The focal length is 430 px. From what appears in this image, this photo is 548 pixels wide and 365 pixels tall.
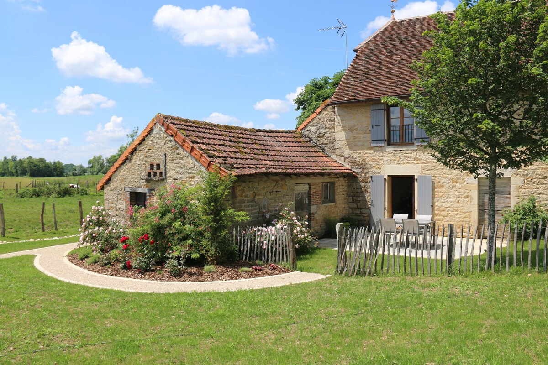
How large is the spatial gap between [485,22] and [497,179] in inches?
269

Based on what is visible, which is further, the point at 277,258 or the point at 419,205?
the point at 419,205

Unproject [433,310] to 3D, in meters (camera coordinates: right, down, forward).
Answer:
(2.33, 1.88, 6.21)

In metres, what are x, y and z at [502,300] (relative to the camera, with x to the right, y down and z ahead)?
(3.44, 1.77, 6.39)

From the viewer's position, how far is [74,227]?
69.8 ft

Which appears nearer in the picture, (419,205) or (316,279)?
(316,279)

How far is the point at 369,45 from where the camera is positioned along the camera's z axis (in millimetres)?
17859

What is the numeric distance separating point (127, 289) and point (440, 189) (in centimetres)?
1067

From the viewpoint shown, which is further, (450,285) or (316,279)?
(316,279)

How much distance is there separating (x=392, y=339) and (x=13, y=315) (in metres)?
5.89

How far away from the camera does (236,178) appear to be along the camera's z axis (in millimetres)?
10867

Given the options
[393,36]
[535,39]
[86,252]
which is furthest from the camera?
[393,36]

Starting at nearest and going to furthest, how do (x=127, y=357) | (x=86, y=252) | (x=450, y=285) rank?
(x=127, y=357) < (x=450, y=285) < (x=86, y=252)

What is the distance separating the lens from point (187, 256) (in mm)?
10398

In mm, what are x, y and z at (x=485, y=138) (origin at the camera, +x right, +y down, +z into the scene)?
(4500, -947, 9039)

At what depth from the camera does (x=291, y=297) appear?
744 cm

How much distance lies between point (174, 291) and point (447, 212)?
10.0m

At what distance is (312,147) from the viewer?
16.6 m

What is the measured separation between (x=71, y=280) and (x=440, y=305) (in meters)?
7.77

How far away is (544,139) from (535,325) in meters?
4.73

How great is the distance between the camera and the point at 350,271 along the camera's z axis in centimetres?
908

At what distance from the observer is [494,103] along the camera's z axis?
891 cm

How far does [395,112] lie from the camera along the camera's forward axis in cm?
1528
